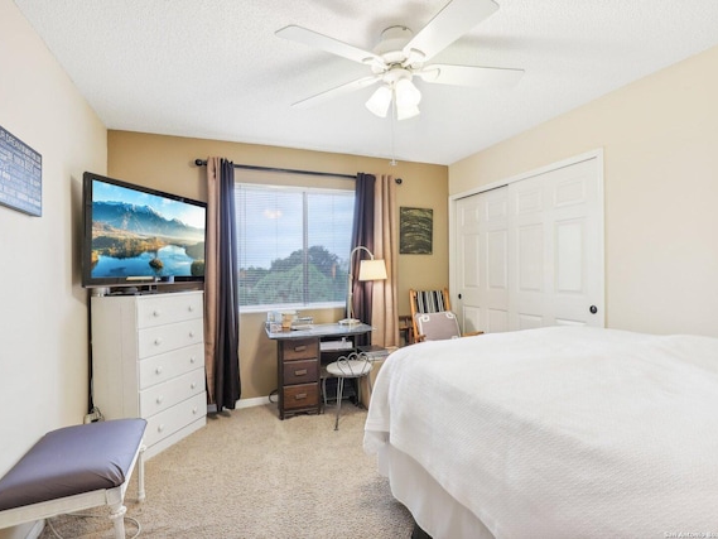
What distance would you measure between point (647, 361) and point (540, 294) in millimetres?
1877

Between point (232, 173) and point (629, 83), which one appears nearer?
point (629, 83)

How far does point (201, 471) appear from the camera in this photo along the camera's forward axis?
8.12 ft

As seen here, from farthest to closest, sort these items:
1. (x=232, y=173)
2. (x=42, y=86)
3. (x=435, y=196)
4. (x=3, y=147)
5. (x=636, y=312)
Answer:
(x=435, y=196) → (x=232, y=173) → (x=636, y=312) → (x=42, y=86) → (x=3, y=147)

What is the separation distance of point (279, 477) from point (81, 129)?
8.97 ft

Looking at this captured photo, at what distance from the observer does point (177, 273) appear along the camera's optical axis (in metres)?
3.20

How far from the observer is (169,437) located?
2.83 m

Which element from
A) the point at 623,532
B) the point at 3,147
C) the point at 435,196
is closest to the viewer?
the point at 623,532

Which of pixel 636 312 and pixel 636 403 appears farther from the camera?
pixel 636 312

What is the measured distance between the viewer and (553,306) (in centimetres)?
317

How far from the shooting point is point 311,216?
4.04m

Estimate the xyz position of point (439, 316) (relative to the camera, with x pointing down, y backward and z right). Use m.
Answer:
(0.52, -4.16, 0.90)

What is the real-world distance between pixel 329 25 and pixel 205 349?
2.79m

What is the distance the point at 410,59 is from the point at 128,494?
9.49ft

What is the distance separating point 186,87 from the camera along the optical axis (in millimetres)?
2612

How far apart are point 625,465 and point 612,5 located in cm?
204

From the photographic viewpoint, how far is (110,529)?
193 centimetres

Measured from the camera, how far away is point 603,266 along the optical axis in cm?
273

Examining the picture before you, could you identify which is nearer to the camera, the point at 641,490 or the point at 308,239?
the point at 641,490

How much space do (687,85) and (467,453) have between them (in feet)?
8.37

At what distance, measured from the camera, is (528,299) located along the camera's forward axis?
3446 mm

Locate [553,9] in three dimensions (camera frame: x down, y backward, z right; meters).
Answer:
(-1.26, -1.79, 0.94)

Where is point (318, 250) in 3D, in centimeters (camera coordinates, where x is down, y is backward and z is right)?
(-21, -408, -43)
